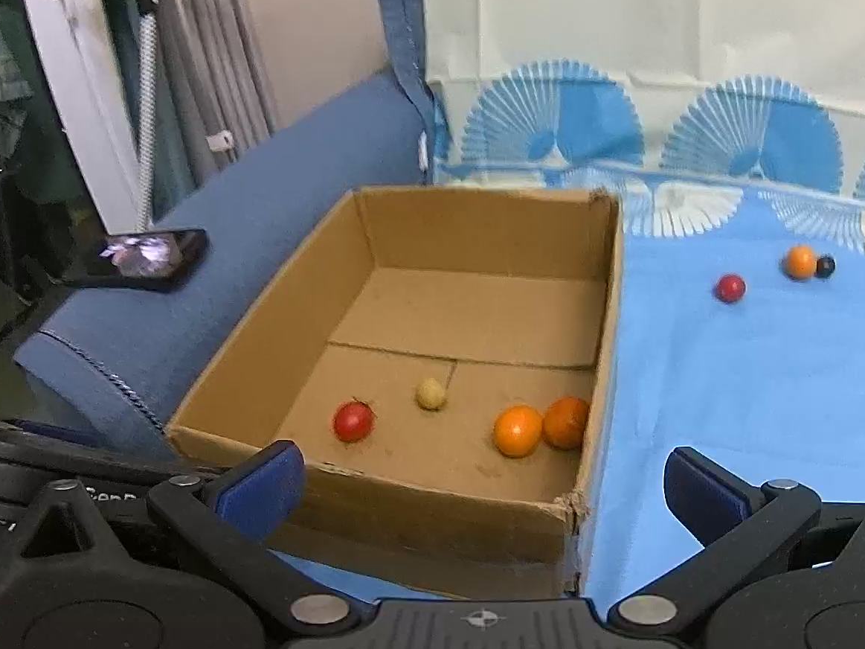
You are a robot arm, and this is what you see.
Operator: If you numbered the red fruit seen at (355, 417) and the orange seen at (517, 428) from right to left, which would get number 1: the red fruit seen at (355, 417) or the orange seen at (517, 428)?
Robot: The orange.
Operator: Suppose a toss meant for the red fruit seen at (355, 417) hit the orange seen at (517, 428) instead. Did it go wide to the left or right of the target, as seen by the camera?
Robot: Right.
